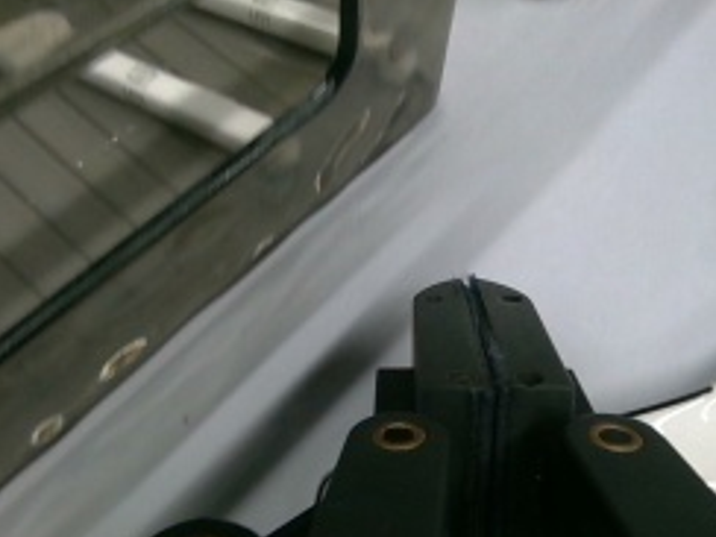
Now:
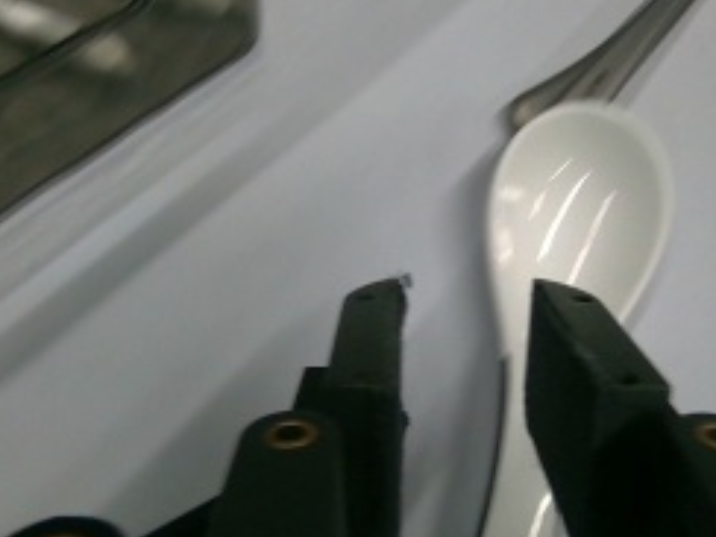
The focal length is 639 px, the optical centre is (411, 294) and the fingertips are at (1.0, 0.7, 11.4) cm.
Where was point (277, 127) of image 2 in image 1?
[467, 219]
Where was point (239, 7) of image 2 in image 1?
[424, 70]
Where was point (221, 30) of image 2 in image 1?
[403, 101]
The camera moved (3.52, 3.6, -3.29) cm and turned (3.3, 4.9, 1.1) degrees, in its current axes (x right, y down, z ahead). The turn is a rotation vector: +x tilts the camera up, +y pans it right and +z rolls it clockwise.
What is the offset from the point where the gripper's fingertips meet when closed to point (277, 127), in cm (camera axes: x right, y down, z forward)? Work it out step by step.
In image 1: (467, 219)
Lens distortion: small
With the camera's turn undone = (467, 219) rotated by (-3.3, -4.9, -1.1) degrees = (411, 256)
Shift in x = 411 - 277 = 134 px
Pixels from centre = 411 - 411 = 0 px
Depth = (focal length * move right - pixels from centre * move ahead) / shift = (639 * 3.52 - 0 * (-3.29)) / 134 = (2249.28 - 0) / 134 = 2249.28 / 134 = 16.8 cm
Right of the camera = (x - centre x) * depth / focal length = (277 - 411) * 16.8 / 639 = -3.5 cm
Down from the camera = (y - centre y) * depth / focal length = (127 - 294) * 16.8 / 639 = -4.4 cm
Offset = (right, down, depth) - fingertips = (-3.5, -4.4, 16.8) - (1.0, 0.7, 11.4) = (-4.5, -5.1, 5.4) cm
Would the fingertips close on that exact spot? no
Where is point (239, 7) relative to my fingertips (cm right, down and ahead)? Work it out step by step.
In image 1: (424, 70)
Lens distortion: small
With the camera's turn undone = (424, 70) rotated by (-3.3, -4.9, -1.1) degrees = (366, 110)
Shift in x = 366 - 239 = 127 px
Pixels from centre = 366 - 411 = -45 px
Depth = (focal length * move right - pixels from centre * move ahead) / shift = (639 * 3.52 - (-45) * (-3.29)) / 127 = (2249.28 - 148.05) / 127 = 2101.23 / 127 = 16.5 cm
Right of the camera = (x - centre x) * depth / focal length = (239 - 411) * 16.5 / 639 = -4.4 cm
Down from the camera = (y - centre y) * depth / focal length = (7 - 294) * 16.5 / 639 = -7.4 cm
Offset = (right, down, depth) - fingertips = (-4.4, -7.4, 16.5) - (1.0, 0.7, 11.4) = (-5.4, -8.1, 5.1) cm
Would the fingertips close on that exact spot? no
